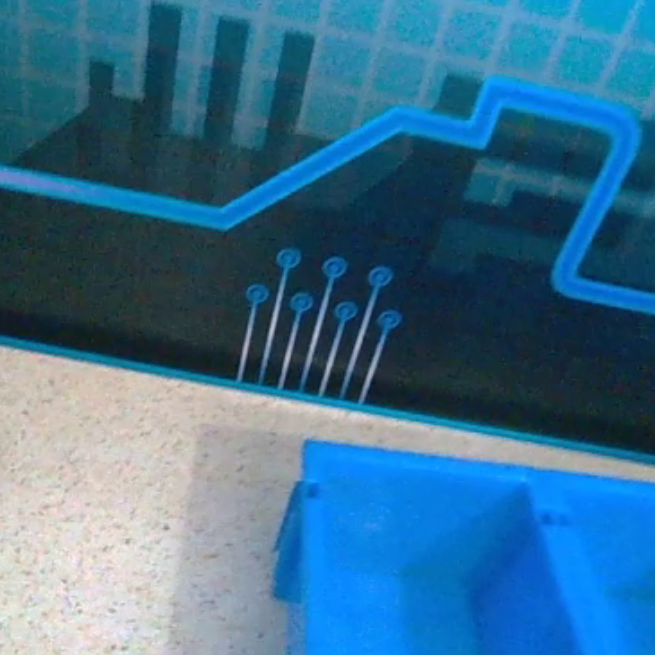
Operator: Can you see if the blue tray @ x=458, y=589 is left of the fingertips? Reply YES or NO.
Robot: NO.
Operator: Project the fingertip-to-blue tray vector onto the approach axis: how long is it?
Robot: Ignoring sideways offset, the blue tray is ahead of the fingertips along the gripper's pointing direction by 264mm.
